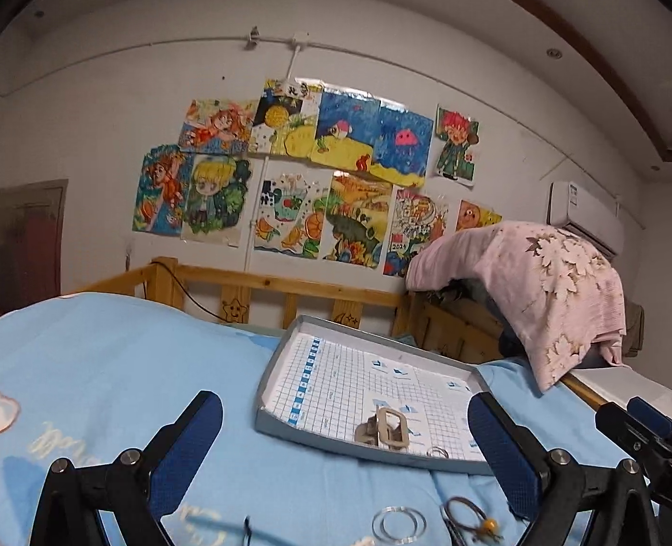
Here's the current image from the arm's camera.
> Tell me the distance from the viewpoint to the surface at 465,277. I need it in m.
0.792 m
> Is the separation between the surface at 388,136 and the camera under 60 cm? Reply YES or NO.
NO
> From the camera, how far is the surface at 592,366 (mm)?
545 mm
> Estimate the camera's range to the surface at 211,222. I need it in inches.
43.1 in
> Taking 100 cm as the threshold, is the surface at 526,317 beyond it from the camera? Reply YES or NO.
NO
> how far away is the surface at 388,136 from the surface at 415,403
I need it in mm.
1096 mm
